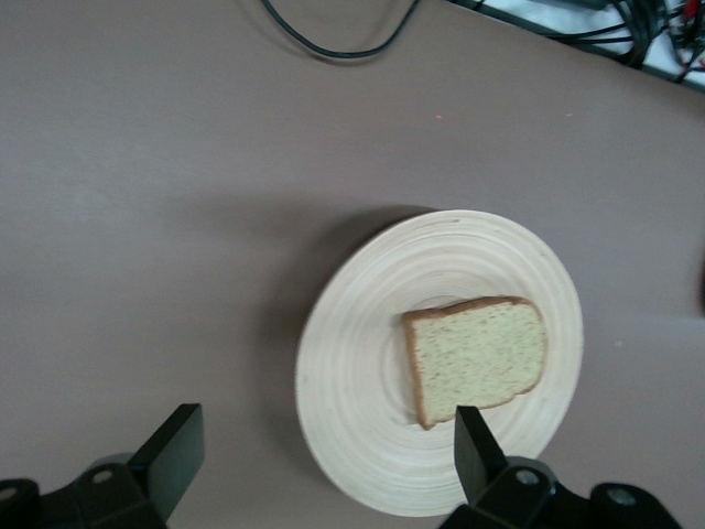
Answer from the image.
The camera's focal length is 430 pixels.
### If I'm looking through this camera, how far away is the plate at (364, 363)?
roughly 40.6 cm

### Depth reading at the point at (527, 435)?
roughly 46.7 cm

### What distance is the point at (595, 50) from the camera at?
roughly 45.3 cm

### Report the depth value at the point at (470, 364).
roughly 42.3 cm

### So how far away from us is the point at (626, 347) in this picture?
roughly 53.2 cm

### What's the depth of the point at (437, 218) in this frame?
roughly 38.6 cm

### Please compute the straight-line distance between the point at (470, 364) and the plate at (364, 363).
roughly 10.8 cm

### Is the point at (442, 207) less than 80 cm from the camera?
yes

